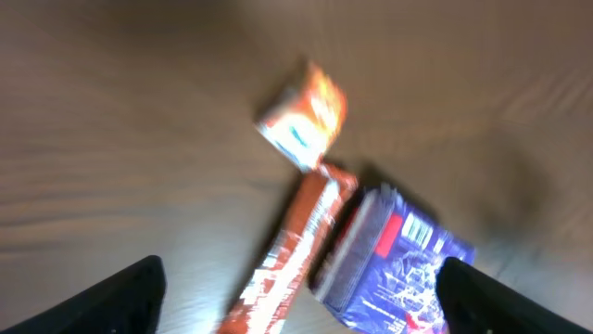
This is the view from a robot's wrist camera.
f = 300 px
Suppose I rotate this shot 90° counterclockwise to make it portrait. Will the packet at column 299, row 125 sit lower or higher in the frame than the barcode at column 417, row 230?
Lower.
Which of the packet at column 299, row 125 or the barcode would a compact lightbox more easily hold for photographing?
The barcode.
When sorting by increasing size, is it an error if the packet at column 299, row 125 comes earlier than the barcode?
Yes.
Viewed upside down, would the barcode look lower in the photo than the packet at column 299, row 125?
No.
If I put my fingers on the left side of the packet at column 299, row 125, from the camera's view, are they between the packet at column 299, row 125 and the barcode?
No.
